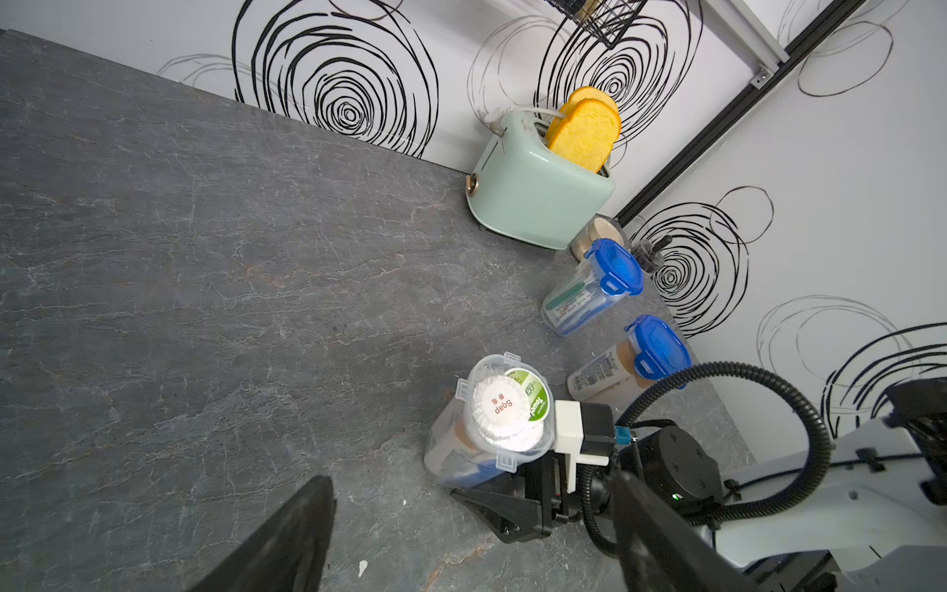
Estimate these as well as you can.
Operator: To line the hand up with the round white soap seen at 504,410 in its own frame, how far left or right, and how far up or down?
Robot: 2.6 cm to the right / 9.5 cm down.
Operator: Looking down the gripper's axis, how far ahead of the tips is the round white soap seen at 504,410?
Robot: 12.6 cm.
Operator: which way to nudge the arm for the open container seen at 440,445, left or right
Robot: Left.
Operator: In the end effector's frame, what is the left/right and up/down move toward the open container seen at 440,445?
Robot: 2.7 cm to the left / 15.9 cm down.
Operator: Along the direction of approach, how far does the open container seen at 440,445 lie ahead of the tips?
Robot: 15.1 cm.
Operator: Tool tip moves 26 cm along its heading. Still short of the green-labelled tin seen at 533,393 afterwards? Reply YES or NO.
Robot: NO.
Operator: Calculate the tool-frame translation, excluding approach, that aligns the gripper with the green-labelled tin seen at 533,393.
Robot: 5.0 cm to the right / 9.2 cm down.
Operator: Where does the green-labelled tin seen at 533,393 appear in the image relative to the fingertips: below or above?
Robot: Above.
